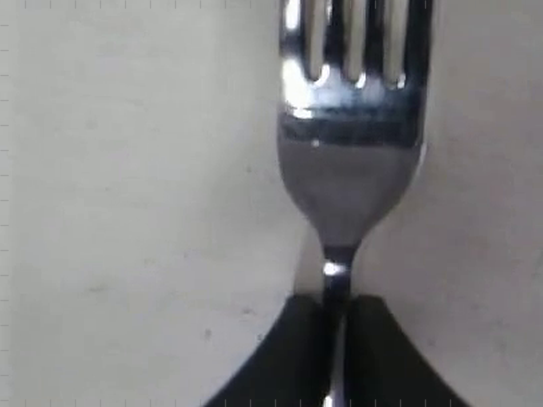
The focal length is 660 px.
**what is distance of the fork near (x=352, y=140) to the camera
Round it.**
About 10 centimeters

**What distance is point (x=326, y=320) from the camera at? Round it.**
About 12 centimeters

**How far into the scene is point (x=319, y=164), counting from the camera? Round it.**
About 11 centimeters

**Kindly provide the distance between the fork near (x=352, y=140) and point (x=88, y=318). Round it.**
About 7 centimeters

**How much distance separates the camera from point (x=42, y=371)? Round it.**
About 14 centimeters

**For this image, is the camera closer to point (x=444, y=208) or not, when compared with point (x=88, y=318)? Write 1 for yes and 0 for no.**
1

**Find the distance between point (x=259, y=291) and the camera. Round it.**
About 13 centimeters

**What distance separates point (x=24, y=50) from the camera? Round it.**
About 12 centimeters

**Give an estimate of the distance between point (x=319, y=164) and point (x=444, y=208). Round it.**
About 3 centimeters

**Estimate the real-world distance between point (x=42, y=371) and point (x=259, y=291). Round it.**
About 5 centimeters

